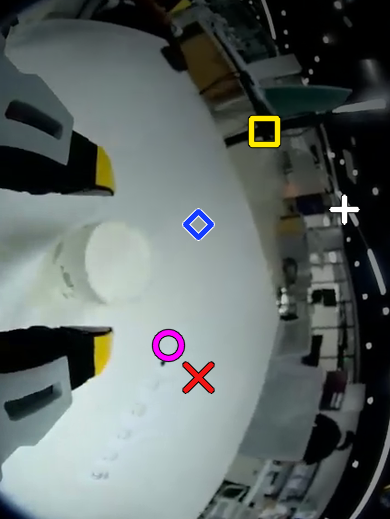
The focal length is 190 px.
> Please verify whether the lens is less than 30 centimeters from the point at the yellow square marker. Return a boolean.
false
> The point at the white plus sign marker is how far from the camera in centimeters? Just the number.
414.2
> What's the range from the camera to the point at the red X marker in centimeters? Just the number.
30.1
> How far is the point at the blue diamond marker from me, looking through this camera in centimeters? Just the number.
33.9
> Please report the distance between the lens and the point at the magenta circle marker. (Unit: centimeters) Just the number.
25.3
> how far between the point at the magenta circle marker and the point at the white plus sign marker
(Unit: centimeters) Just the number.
594.1
